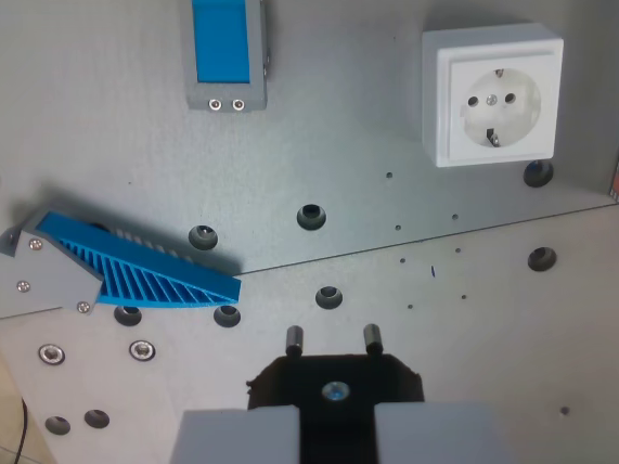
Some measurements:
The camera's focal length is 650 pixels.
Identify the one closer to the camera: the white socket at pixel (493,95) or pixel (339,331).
white socket at pixel (493,95)
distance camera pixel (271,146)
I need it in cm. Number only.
39.4
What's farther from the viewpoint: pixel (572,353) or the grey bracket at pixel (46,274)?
pixel (572,353)
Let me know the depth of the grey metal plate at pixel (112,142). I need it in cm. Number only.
39.4
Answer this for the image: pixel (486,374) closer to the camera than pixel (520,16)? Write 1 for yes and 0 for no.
0
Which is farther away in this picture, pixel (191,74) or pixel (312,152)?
pixel (312,152)
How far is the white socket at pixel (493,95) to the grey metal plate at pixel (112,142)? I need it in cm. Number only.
22.0
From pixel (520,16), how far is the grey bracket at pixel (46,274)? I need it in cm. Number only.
30.6
